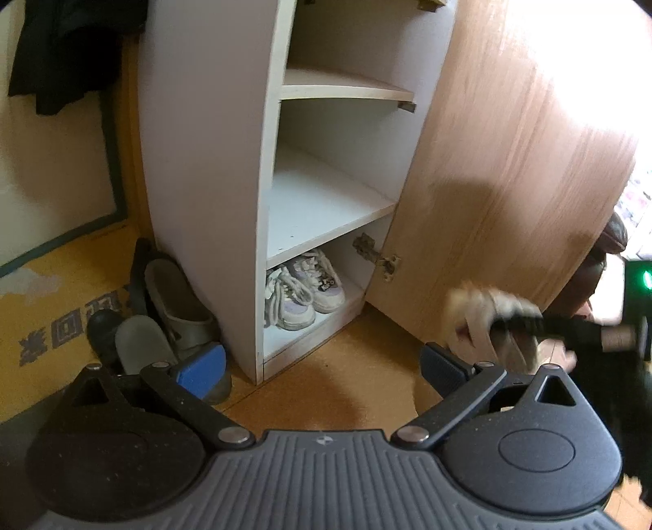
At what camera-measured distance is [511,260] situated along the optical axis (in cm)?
38.4

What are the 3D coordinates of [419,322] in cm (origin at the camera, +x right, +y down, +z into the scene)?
(18.3, 9.8, 56.0)

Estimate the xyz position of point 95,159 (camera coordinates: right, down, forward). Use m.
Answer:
(-0.624, -0.306, 0.624)

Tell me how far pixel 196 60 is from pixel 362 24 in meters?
0.28

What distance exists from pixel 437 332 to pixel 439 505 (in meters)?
0.54

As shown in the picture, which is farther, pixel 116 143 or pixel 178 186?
pixel 116 143

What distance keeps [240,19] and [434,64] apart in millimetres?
277

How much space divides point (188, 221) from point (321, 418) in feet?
1.32

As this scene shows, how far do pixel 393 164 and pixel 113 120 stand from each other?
70.8 cm

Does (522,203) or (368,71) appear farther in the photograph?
(368,71)

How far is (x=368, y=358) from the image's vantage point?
0.61 m

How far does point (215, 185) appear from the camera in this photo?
0.32m

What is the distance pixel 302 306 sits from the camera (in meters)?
0.52

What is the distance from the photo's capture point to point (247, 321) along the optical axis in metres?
0.40

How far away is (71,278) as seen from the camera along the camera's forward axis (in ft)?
1.91

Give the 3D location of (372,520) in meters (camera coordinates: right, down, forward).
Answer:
(0.008, 0.040, 0.036)

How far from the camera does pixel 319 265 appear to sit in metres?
0.56

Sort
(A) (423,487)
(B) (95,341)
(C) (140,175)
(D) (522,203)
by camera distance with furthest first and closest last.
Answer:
(C) (140,175) > (B) (95,341) > (D) (522,203) > (A) (423,487)

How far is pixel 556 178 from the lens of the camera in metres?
0.29

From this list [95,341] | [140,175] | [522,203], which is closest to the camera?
[522,203]

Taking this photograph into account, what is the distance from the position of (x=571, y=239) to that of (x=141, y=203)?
2.753ft

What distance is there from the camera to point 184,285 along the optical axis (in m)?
0.54

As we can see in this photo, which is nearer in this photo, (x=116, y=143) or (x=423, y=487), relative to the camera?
(x=423, y=487)
